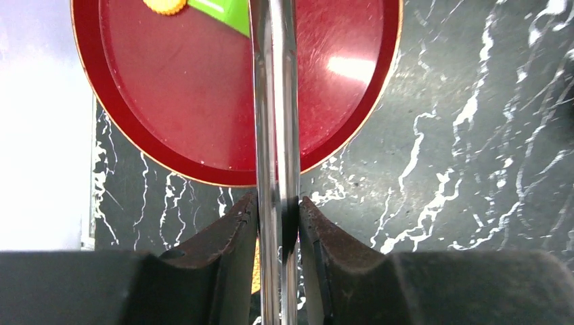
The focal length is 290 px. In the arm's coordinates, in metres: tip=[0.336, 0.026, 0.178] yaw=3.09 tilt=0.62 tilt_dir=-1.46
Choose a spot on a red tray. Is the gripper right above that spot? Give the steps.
Red tray: at (166, 63)
Where the gripper would land: (277, 200)
Gap right in the picture ≈ -0.136 m
Gap up in the picture ≈ 0.079 m
Picture right, in the arm's axes = (cos(yaw), sin(yaw)) = (cos(3.09), sin(3.09)) = (-0.999, 0.052)
Picture up, in the arm's axes = (-sin(yaw), cos(yaw)) = (-0.052, -0.999)
Move = gap right × picture right + gap up × picture up = -0.136 × (-0.999, 0.052) + 0.079 × (-0.052, -0.999) = (0.132, -0.086) m
Goal = tip + move = (0.336, 0.026) + (0.132, -0.086) = (0.468, -0.060) m
Length of the move = √(0.132² + (-0.086)²) = 0.158 m
Lined up (within 0.02 m)? 0.158 ≥ 0.02, so no
